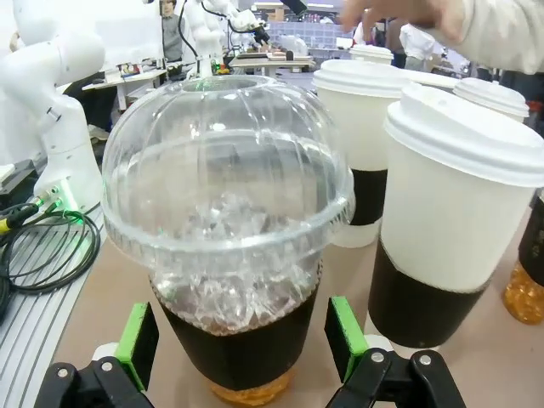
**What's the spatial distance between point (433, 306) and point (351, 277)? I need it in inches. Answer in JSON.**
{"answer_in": 4.9}

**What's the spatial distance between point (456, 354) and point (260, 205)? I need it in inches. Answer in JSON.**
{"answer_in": 8.4}

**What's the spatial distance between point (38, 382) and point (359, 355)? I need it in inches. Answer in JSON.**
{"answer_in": 16.6}

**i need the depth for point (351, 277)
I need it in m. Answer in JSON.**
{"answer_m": 0.265}

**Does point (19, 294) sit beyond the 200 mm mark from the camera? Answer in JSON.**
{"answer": true}

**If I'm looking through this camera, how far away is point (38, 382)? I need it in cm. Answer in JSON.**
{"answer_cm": 27.3}

